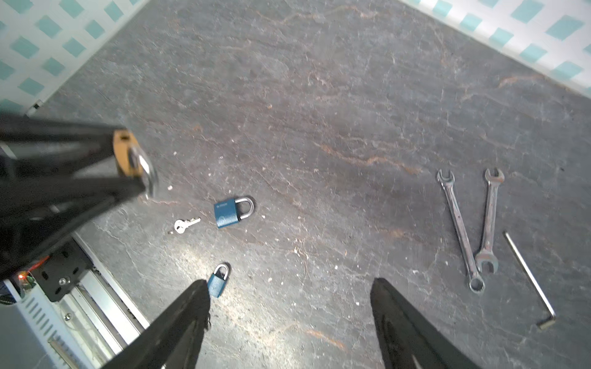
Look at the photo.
Q: Suppose two grippers wait at opposite side edges of the image. Which one, right or left, has the longer reach to the small silver key at <181, 224>?
[a] left
[b] right
A: [b]
Q: Suppose the blue metal padlock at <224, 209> stays put and the gripper edges right from the camera's view. Does the gap between them shrink?
[a] yes
[b] no
A: [b]
